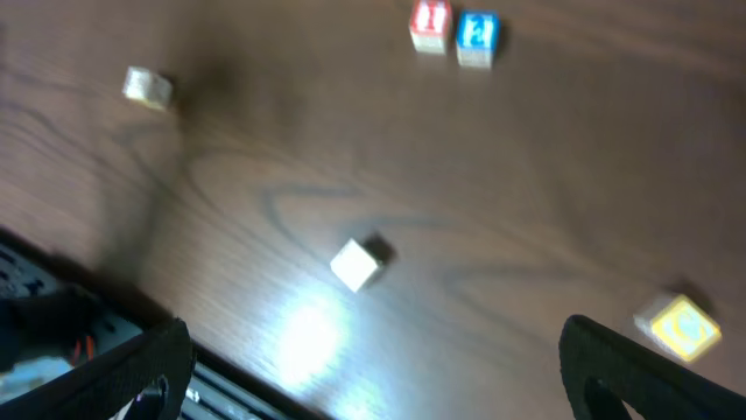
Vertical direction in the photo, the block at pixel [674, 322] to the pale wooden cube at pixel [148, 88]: up.
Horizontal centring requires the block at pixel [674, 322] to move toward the left.
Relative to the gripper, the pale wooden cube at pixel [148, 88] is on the left.
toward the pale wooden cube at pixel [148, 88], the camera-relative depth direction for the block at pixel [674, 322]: farther
